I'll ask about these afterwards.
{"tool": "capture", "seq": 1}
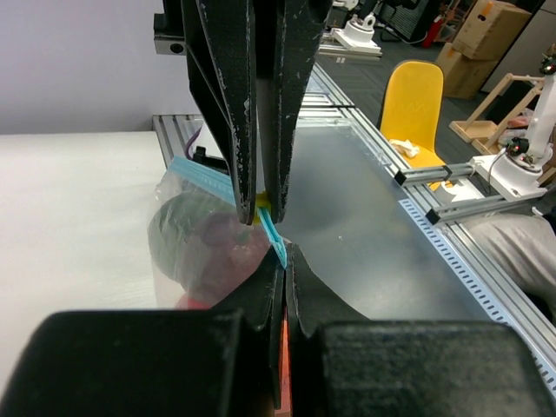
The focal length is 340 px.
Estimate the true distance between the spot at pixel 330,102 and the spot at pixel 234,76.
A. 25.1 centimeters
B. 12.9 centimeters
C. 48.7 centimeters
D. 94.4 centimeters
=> D.
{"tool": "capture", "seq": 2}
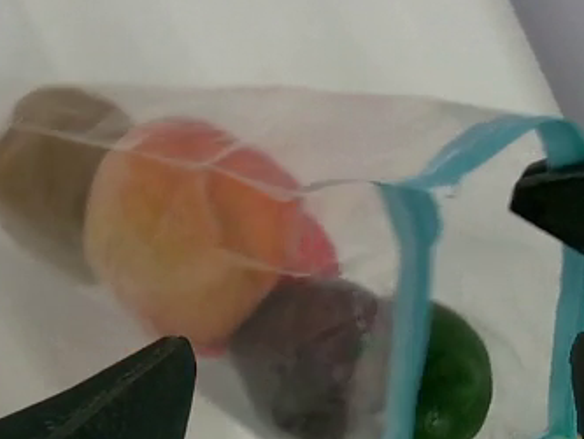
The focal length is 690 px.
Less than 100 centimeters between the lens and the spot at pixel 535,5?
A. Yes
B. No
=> A.
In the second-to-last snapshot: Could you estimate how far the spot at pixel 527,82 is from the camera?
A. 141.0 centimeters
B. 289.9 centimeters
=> B.
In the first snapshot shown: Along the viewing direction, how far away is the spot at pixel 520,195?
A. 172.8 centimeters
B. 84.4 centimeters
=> B.
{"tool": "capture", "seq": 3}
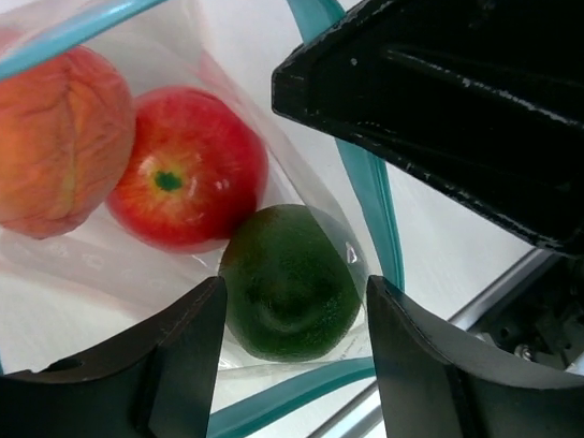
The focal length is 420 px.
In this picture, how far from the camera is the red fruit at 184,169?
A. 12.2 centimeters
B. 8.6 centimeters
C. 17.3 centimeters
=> C.
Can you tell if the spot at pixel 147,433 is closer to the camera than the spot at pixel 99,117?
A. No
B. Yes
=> B.
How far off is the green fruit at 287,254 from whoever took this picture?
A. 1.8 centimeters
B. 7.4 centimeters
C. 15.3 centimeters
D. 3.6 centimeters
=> C.
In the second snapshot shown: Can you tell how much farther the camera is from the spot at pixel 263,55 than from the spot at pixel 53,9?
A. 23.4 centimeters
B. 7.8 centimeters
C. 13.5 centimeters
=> B.
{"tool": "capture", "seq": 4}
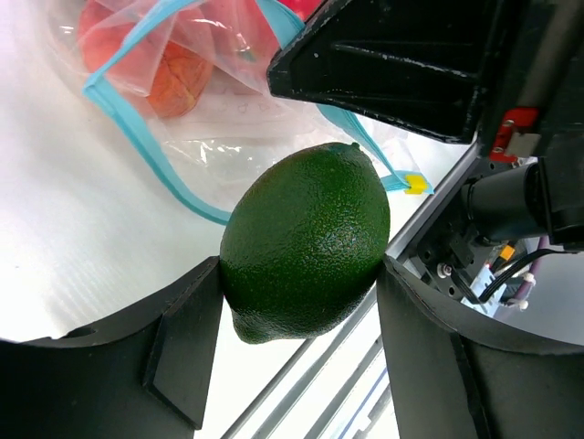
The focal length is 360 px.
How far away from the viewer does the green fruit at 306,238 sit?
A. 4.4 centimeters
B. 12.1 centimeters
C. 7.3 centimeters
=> B.
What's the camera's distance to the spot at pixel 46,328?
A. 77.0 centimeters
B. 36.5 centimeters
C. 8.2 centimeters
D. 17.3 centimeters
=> D.
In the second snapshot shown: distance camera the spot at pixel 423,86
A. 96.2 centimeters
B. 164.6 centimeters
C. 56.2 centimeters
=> C.
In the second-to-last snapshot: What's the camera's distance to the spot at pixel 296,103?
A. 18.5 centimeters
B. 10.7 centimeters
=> B.
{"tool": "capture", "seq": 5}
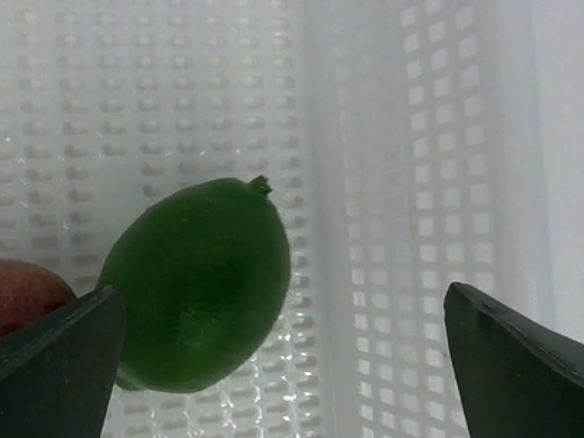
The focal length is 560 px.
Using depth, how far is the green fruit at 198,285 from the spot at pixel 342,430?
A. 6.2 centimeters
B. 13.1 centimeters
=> B.
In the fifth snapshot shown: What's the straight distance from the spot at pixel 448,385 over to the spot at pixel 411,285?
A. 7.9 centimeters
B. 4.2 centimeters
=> B.
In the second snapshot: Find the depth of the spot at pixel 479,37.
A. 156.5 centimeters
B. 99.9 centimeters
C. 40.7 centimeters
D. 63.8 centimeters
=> D.
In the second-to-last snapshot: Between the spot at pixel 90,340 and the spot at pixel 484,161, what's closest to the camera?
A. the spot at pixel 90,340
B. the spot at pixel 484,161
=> A.
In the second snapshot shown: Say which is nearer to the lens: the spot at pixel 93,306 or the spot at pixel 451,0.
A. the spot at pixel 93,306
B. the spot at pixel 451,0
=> A.
